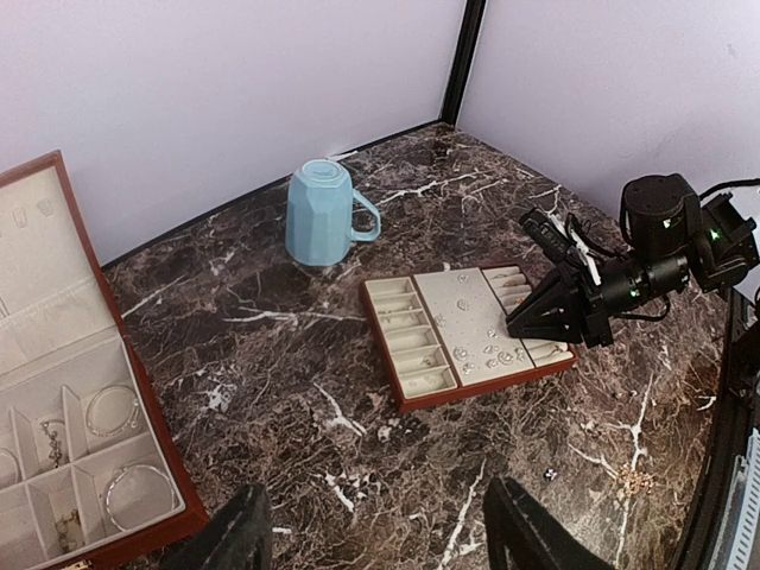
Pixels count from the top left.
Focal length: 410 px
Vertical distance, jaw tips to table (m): 0.245
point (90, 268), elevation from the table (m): 0.120
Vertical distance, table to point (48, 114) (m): 0.210
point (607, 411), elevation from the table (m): 0.000
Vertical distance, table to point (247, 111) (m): 0.122
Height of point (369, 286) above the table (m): 0.021
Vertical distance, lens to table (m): 0.349
